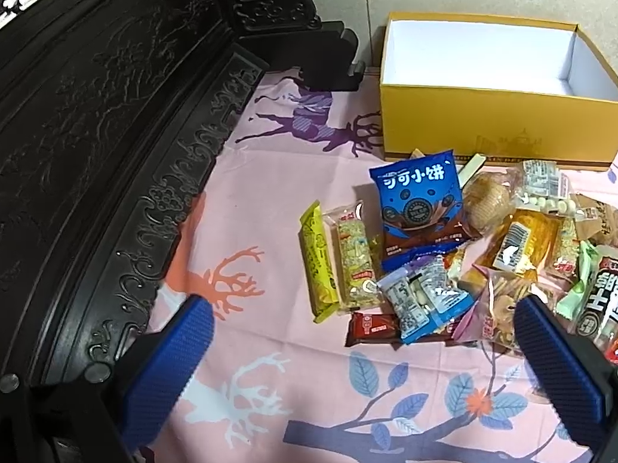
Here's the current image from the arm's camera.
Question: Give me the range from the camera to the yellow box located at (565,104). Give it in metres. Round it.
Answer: approx. 0.36m

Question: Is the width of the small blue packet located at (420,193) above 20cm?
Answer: no

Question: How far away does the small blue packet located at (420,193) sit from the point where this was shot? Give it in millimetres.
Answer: approx. 369mm

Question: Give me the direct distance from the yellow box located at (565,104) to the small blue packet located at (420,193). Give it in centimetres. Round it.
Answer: approx. 20cm

